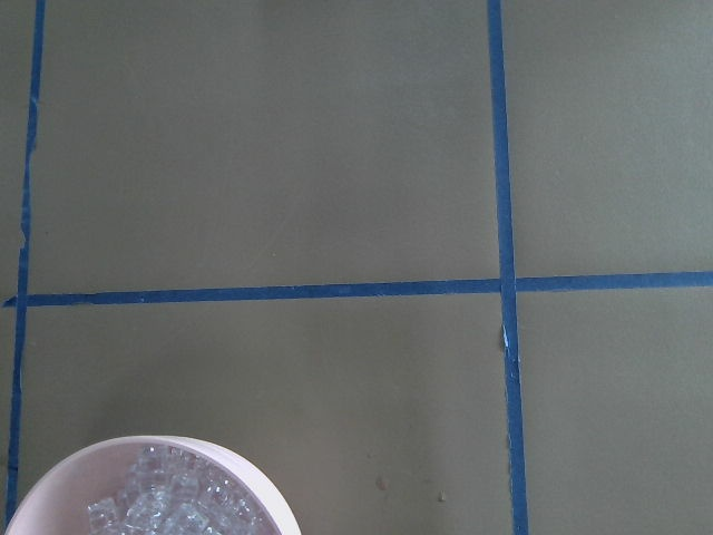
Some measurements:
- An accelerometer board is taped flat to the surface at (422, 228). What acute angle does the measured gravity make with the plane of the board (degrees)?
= 90
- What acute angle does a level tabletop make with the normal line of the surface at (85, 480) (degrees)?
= 17
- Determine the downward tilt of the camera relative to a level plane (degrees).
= 79
